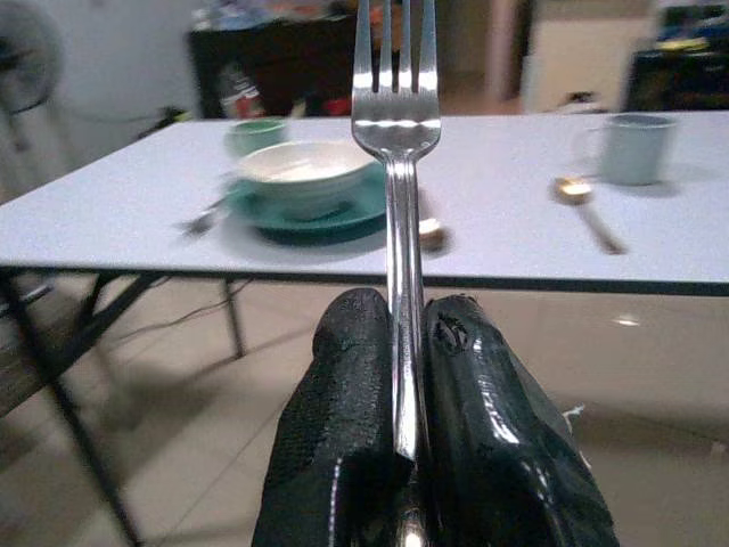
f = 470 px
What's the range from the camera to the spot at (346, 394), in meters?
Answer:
Estimated at 0.064 meters.
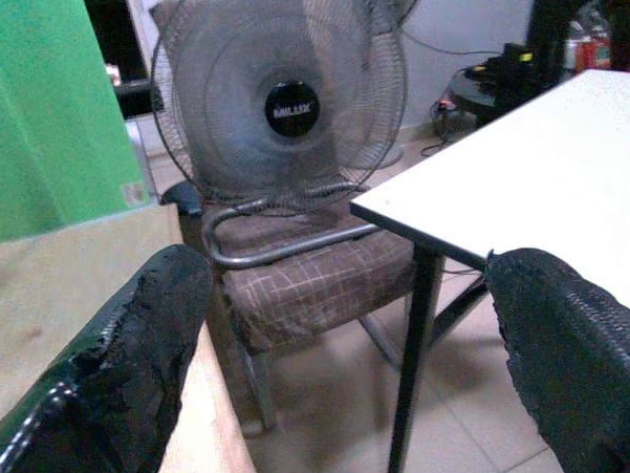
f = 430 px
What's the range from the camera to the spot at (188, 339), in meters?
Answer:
Estimated at 0.086 meters.
